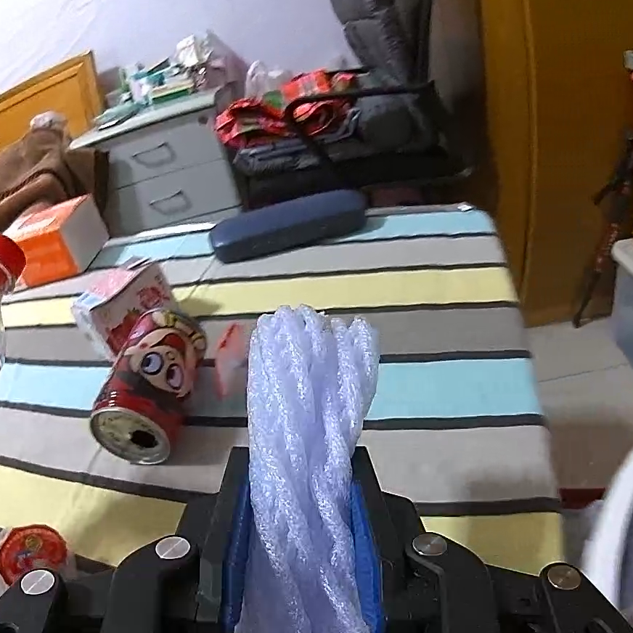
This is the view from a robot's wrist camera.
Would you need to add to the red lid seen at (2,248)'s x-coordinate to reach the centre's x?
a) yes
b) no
a)

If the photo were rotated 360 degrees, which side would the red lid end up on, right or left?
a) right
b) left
b)

